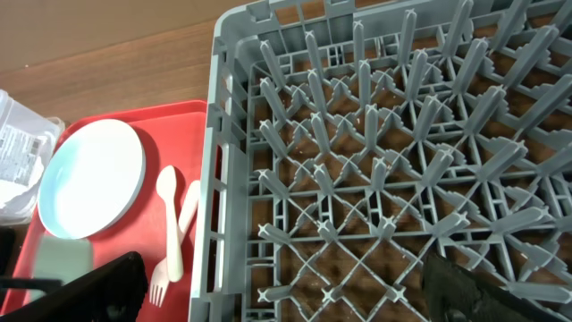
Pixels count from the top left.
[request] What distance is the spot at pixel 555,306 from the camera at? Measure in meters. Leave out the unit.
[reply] 0.247
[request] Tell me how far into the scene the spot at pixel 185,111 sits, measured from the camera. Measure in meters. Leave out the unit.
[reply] 0.438
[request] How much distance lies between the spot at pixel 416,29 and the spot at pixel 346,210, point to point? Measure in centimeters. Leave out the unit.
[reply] 25.3
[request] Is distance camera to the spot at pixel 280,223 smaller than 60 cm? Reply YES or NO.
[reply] YES
